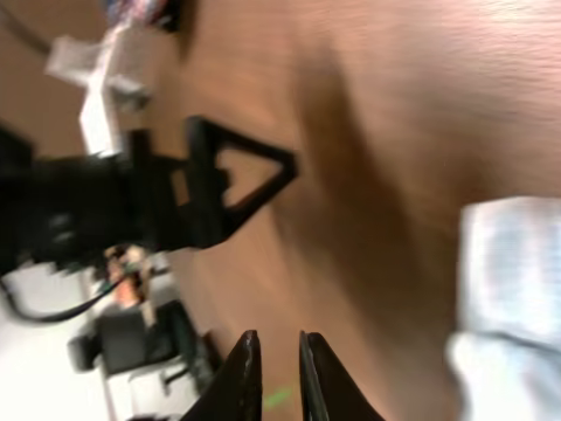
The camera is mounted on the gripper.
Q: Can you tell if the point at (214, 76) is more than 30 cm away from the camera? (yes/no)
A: Yes.
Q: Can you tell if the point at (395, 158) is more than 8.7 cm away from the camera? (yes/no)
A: Yes.
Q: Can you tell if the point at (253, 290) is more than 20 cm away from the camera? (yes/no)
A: Yes.
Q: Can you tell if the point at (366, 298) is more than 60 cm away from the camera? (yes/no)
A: No.
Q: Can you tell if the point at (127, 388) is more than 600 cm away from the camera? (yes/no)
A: No.
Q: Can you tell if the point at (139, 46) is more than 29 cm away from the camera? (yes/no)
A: No.
